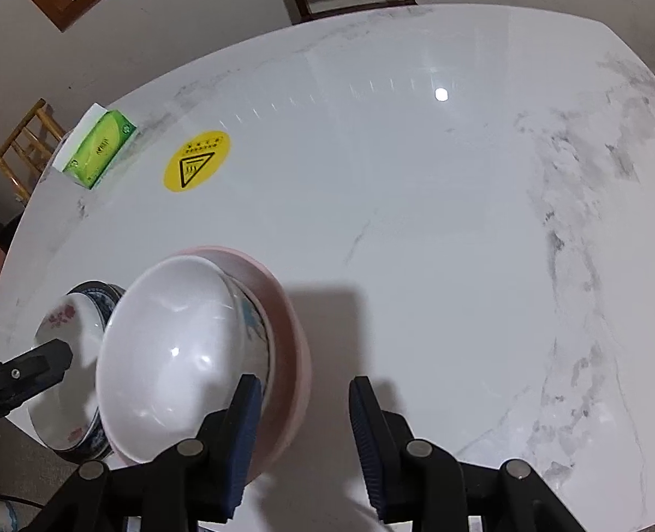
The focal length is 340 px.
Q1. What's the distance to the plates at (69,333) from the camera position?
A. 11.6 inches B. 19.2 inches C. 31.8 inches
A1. A

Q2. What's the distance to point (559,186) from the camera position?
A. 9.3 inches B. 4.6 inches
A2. A

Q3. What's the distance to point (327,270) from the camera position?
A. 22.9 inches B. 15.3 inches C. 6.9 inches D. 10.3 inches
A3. D

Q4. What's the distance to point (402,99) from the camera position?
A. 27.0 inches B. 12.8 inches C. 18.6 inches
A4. B

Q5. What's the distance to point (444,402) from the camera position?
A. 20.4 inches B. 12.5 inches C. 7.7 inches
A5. C

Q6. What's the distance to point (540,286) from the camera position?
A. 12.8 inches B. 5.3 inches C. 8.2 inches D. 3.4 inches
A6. C

